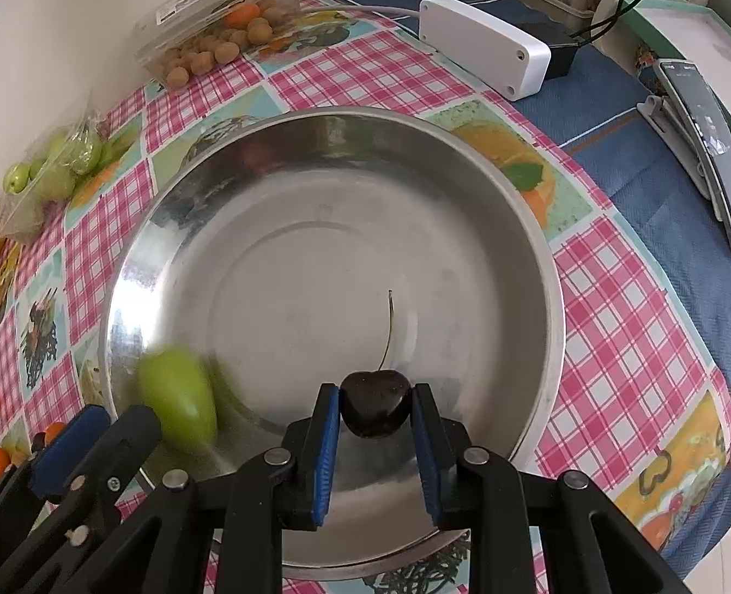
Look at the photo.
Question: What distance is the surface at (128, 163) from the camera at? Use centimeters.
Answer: Maybe 22.9 cm.

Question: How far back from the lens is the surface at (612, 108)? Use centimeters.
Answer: It's roughly 18.4 cm from the lens.

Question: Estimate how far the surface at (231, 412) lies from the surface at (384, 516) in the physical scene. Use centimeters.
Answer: Looks like 9.0 cm.

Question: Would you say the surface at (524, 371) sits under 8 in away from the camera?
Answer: Yes

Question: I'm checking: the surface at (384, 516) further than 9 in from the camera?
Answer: No

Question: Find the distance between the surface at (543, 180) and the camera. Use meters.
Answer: Somewhere near 0.168 m.

